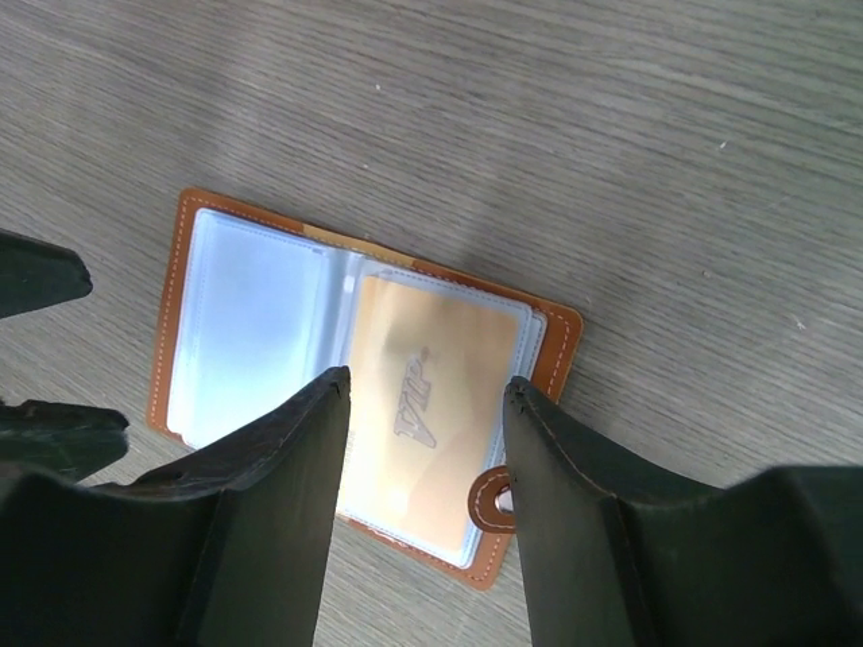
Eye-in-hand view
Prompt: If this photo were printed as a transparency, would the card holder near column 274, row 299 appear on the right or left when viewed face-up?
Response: left

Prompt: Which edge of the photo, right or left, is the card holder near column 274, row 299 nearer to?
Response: left

